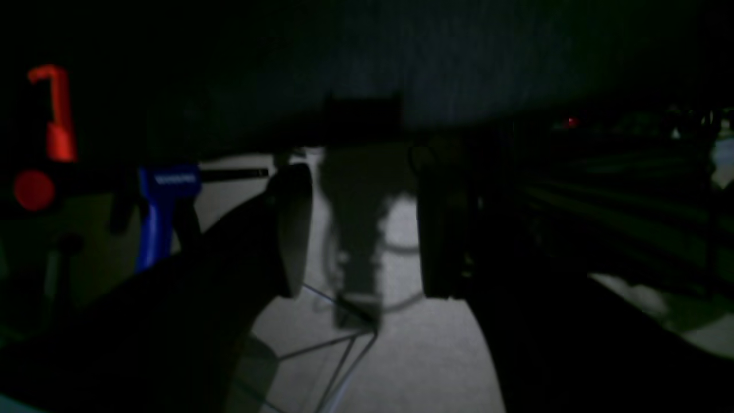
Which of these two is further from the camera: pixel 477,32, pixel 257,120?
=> Pixel 257,120.
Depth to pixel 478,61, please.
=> 13.1 centimetres.
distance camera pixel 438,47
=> 13.4 centimetres.
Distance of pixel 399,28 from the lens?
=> 13.6 centimetres.
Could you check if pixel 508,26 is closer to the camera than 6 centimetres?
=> No.
